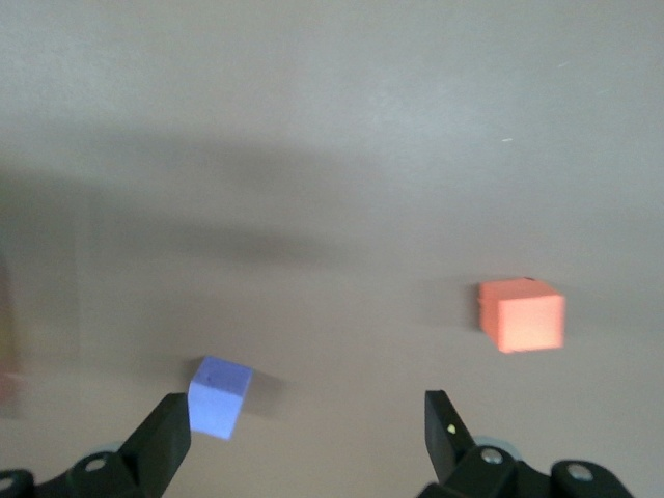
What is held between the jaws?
Nothing
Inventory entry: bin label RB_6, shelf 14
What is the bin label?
The bin label is RB_6.
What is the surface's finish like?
Plain, smooth and slightly shiny
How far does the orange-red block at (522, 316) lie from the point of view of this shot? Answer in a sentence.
The orange-red block at (522, 316) sits about 407 millimetres away.
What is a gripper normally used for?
It is normally used to grasp and move objects.
